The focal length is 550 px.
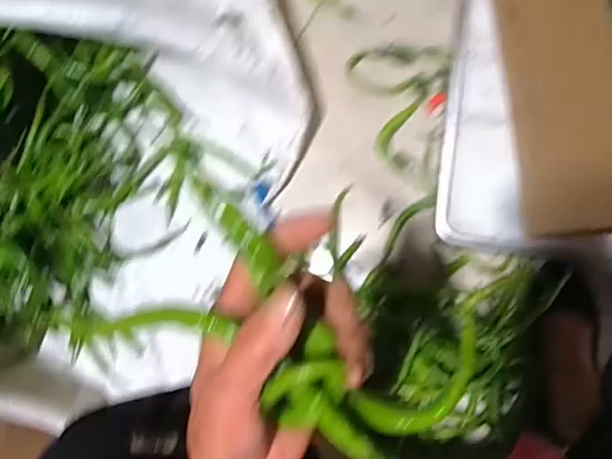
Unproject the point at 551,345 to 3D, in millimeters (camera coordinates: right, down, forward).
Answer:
(304, 141, 619)

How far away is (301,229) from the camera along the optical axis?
27.5 cm

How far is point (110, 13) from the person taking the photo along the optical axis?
57.6 centimetres

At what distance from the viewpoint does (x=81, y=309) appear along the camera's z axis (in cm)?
74.1

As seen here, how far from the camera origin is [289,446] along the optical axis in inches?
10.60

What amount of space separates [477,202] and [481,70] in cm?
15.6

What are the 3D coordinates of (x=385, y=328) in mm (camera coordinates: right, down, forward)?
(100, 124, 673)

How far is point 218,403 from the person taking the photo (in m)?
0.241

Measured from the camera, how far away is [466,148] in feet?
1.936

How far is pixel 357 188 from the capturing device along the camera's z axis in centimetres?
70.7

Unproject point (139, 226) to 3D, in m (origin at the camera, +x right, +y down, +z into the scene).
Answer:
(-0.233, -0.008, 0.740)

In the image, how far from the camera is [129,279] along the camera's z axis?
2.419ft

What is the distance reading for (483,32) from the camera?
1.939 feet
